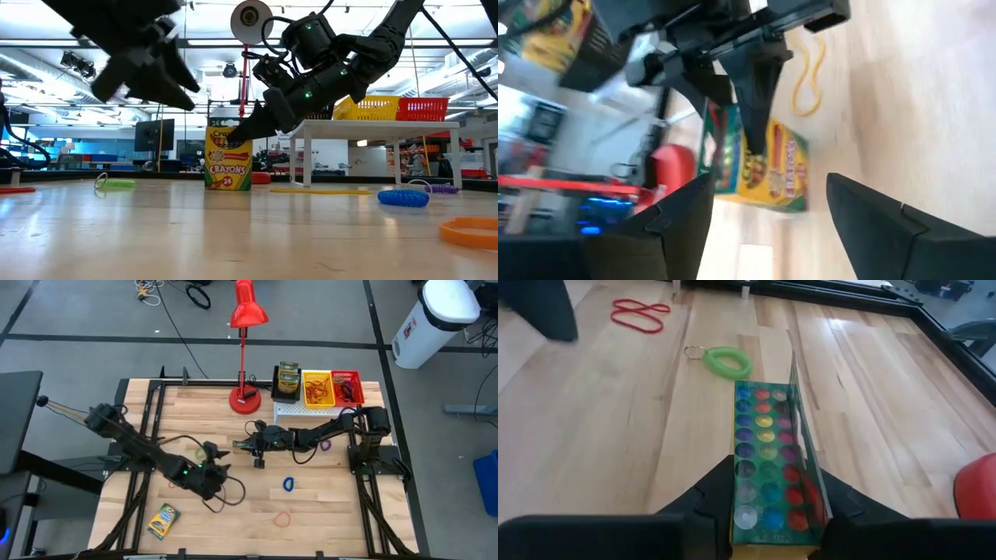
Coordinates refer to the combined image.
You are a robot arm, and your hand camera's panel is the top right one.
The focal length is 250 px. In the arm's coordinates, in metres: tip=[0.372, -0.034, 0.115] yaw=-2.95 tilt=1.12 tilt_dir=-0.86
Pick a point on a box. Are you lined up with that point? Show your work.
Box: at (787, 173)
Going straight down, the gripper lands at: (885, 229)
Offset right in the image ≈ -0.051 m
Offset up in the image ≈ 0.049 m
Image right, in the arm's axes = (cos(yaw), sin(yaw)) = (cos(-2.95), sin(-2.95)) = (-0.982, -0.190)
Image up, in the arm's axes = (-sin(yaw), cos(yaw)) = (0.190, -0.982)
Move = offset right * image right + offset up * image up = -0.051 * (-0.982, -0.190) + 0.049 * (0.190, -0.982) = (0.059, -0.038) m
Goal = tip + move = (0.372, -0.034) + (0.059, -0.038) = (0.431, -0.072) m
Length of the move = sqrt(0.059^2 + (-0.038)^2) = 0.070 m
Lined up (within 0.02 m)? 0.070 >= 0.02, so no
